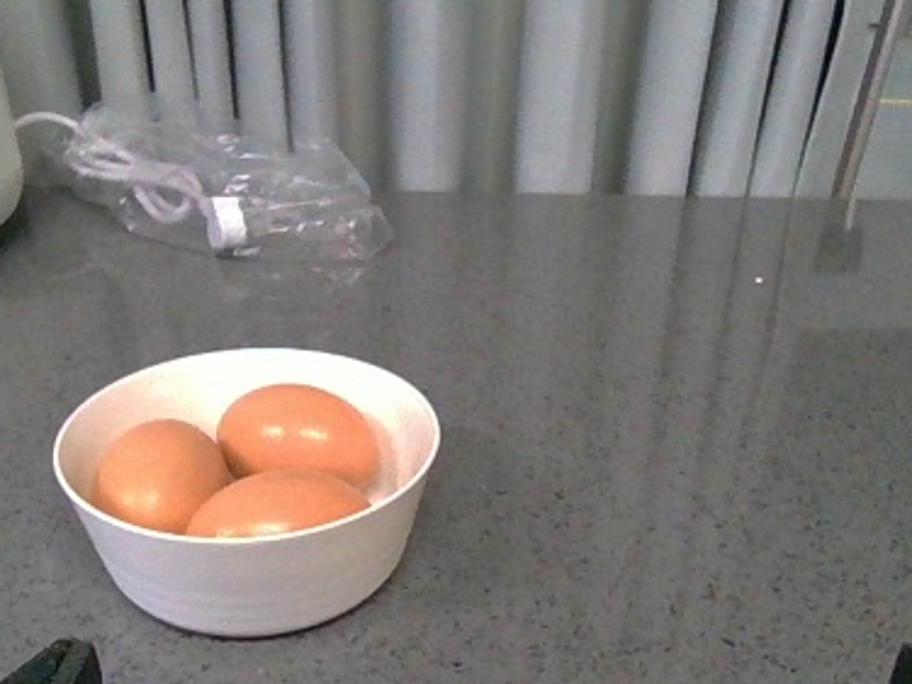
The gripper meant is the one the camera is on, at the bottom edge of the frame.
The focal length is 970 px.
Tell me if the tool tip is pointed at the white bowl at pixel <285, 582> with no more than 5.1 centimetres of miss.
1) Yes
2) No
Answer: 2
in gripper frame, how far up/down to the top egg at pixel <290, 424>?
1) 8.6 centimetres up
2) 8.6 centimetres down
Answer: 2
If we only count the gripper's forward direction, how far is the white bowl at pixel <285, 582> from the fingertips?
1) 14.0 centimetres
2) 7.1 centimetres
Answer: 1
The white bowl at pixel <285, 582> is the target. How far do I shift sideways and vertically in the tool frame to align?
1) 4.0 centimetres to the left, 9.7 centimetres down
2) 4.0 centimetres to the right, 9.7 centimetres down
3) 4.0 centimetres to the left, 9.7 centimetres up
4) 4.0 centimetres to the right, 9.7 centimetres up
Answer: 1
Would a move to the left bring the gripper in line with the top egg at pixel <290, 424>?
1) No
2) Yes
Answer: 2
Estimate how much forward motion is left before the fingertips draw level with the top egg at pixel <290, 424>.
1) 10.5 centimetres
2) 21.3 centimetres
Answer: 2
